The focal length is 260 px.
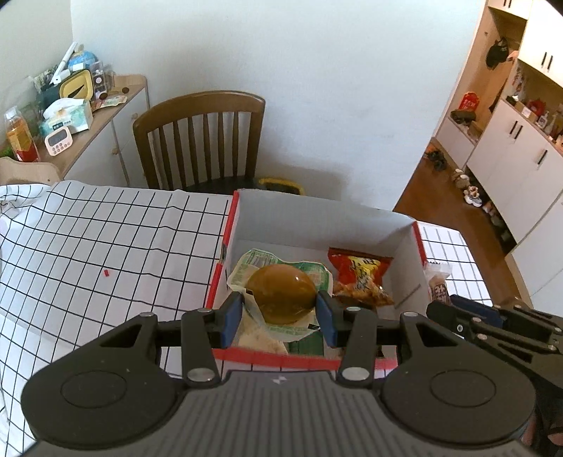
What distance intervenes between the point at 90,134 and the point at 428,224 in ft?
2.989

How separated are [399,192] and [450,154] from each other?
1604 millimetres

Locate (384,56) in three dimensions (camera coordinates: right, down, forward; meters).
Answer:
(0.407, -0.684, 0.780)

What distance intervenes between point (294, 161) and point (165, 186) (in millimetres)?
594

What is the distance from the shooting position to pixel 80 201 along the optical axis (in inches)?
17.40

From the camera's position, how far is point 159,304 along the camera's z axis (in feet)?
1.141

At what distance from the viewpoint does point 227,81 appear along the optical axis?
2.887 ft

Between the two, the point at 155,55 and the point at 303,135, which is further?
the point at 303,135

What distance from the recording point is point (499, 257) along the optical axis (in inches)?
63.21

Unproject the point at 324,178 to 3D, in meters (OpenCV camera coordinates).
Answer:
(0.230, -0.276, 1.279)

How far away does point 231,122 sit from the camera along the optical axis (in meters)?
0.886

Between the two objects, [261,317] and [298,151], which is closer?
[261,317]

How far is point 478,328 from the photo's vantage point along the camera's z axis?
0.123m

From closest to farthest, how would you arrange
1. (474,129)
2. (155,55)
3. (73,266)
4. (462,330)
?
(462,330) < (73,266) < (155,55) < (474,129)

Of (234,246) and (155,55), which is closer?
(234,246)

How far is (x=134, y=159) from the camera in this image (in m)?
0.857

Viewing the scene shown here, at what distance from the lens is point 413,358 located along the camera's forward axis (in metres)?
0.062

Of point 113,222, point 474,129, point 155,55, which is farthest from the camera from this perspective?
point 474,129

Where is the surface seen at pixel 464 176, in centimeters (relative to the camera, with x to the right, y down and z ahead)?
(175.7, -54.6, 200.2)

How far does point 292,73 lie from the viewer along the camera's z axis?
867mm

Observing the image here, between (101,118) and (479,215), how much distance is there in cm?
271.3

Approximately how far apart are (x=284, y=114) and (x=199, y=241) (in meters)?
0.784

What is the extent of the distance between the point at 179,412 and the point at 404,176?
4.718 feet
